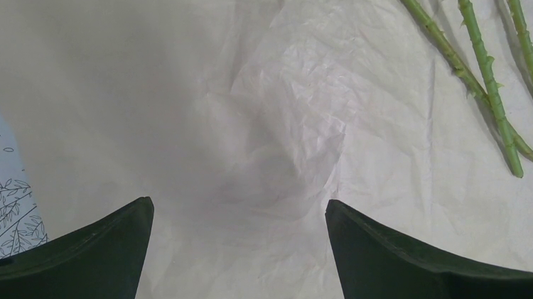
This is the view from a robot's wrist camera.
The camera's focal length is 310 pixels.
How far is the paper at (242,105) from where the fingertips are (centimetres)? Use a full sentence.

The Euclidean distance from the gripper fingertips to the paper at (242,105) is 6.3cm.

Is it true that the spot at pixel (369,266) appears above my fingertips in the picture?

No.

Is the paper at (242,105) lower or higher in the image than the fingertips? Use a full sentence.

In the image, the paper at (242,105) appears higher than the fingertips.

